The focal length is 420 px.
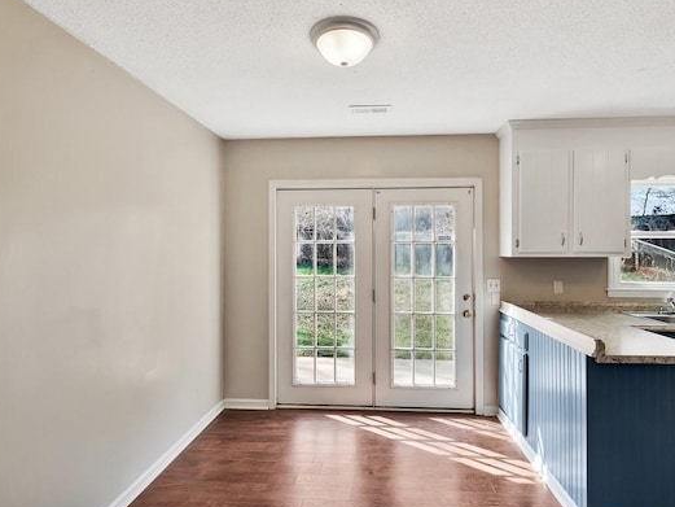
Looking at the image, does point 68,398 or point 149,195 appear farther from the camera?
point 149,195

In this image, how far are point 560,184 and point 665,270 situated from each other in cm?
120

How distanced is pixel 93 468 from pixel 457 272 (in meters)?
2.80

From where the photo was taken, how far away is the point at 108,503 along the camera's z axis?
7.10 feet

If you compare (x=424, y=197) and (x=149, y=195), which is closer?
(x=149, y=195)

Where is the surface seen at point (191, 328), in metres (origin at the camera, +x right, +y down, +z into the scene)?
(-1.07, 0.55, 3.10)

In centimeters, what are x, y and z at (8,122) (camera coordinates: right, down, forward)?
(-121, -48, 161)

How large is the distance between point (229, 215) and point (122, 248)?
1526 millimetres

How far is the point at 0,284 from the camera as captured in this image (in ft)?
5.13

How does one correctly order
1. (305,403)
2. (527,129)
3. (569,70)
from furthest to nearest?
(305,403)
(527,129)
(569,70)

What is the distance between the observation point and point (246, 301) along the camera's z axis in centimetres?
375

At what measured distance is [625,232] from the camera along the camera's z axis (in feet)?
9.83

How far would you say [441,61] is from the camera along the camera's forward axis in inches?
85.4

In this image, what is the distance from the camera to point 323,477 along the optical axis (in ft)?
8.28

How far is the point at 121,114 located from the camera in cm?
231

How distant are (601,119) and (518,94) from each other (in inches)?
36.1

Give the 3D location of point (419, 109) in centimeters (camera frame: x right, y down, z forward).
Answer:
(57, -99, 290)

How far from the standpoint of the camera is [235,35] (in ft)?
6.40

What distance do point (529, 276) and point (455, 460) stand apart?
1603 millimetres

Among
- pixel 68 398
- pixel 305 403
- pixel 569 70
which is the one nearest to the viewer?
pixel 68 398

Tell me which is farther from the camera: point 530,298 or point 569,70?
point 530,298

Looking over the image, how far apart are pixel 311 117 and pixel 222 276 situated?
1.58 m

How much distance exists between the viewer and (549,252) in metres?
3.09
